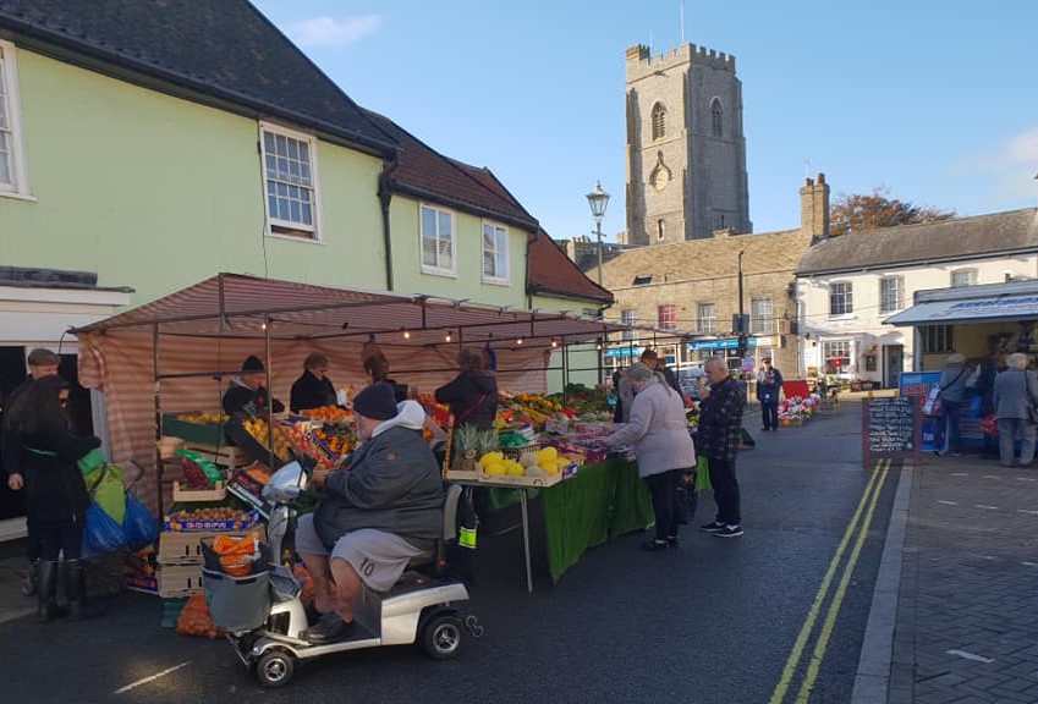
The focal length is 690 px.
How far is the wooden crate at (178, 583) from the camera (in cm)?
578.1
